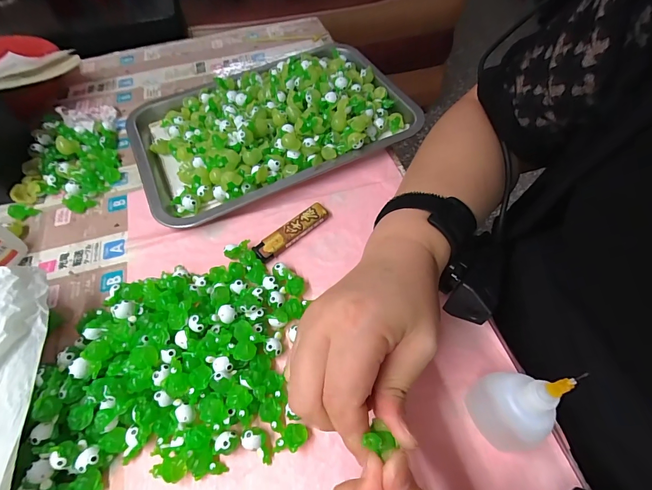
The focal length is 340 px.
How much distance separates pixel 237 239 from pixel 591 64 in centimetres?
30.7

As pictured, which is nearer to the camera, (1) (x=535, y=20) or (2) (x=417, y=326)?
(2) (x=417, y=326)

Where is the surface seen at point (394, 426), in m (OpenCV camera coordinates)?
(0.035, 0.093, 0.175)

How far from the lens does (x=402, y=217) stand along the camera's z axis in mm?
257

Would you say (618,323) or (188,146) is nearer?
(618,323)

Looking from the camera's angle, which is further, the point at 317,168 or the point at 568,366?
the point at 317,168

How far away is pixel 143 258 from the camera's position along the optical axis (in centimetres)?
32.8

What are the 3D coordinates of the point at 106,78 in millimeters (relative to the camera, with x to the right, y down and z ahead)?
(-306, -233, 478)

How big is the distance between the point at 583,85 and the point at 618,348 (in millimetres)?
181

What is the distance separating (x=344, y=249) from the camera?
0.326m

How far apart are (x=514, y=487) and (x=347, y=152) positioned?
12.18 inches

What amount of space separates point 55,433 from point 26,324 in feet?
0.252

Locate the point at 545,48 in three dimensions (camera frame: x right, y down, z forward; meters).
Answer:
(0.163, -0.145, 0.255)

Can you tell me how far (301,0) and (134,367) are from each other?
36.90 inches

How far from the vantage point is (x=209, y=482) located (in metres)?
0.230

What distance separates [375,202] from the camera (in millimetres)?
353

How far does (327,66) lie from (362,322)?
0.357m

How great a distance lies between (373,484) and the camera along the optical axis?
0.528 ft

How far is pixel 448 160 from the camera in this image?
0.991 feet

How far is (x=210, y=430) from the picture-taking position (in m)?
0.234

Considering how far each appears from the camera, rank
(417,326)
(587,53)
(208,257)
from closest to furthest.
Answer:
(417,326)
(587,53)
(208,257)

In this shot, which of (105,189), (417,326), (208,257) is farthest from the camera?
(105,189)

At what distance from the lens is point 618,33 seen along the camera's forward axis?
20.7 centimetres
